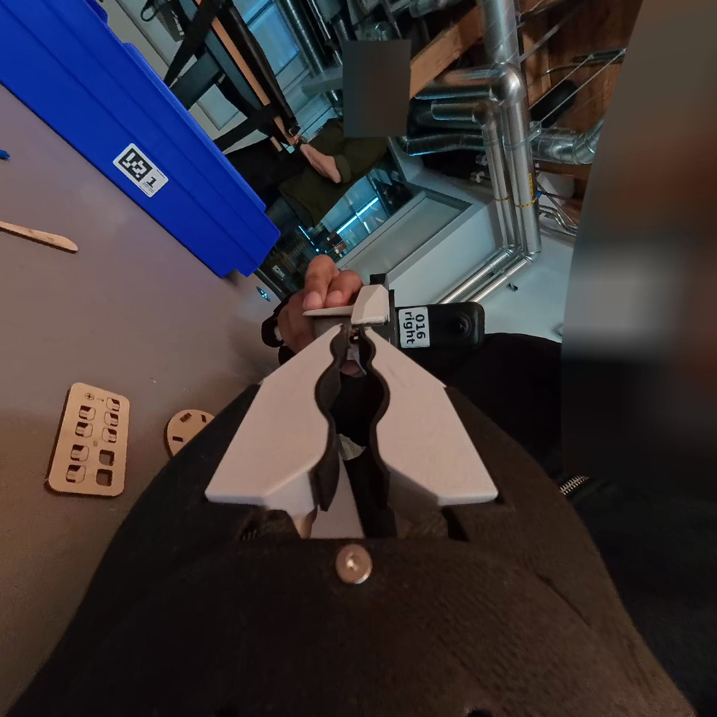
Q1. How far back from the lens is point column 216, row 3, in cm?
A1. Looks like 103.5cm.

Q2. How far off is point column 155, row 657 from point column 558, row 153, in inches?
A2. About 123.9in, straight-line.

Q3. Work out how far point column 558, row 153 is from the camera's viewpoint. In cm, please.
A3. The depth is 227.7cm.

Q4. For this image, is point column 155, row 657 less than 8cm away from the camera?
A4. yep

